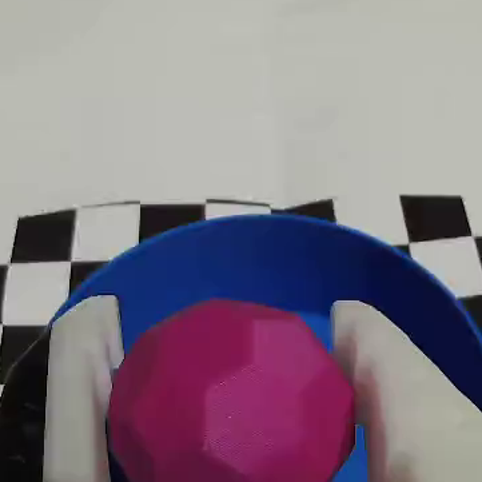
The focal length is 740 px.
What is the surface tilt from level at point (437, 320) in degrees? 84
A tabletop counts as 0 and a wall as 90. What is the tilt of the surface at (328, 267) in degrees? 90
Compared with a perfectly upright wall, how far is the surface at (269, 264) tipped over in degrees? 0
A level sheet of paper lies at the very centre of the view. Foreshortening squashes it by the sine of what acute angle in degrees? 53
